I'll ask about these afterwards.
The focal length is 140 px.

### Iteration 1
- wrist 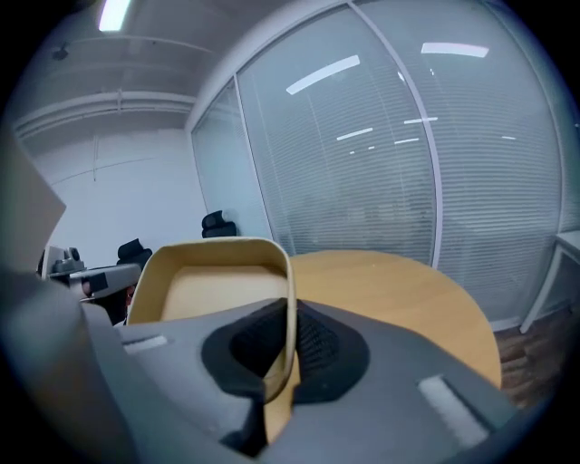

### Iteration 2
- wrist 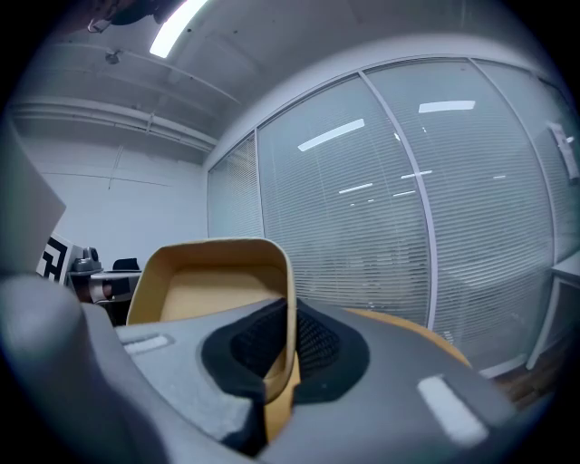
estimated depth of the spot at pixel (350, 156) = 75.1 centimetres
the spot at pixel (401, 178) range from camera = 59.3 centimetres
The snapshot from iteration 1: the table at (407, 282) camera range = 38.6 centimetres
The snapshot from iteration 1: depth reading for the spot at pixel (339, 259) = 69.7 centimetres
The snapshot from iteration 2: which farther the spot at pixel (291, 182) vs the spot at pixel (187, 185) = the spot at pixel (187, 185)
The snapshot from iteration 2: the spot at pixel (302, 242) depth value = 93.3 centimetres
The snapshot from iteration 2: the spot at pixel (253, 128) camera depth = 125.1 centimetres
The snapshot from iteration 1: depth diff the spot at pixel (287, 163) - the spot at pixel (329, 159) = 14.9 centimetres
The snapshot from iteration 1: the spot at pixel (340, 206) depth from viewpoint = 75.8 centimetres
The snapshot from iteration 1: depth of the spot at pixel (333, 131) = 63.9 centimetres
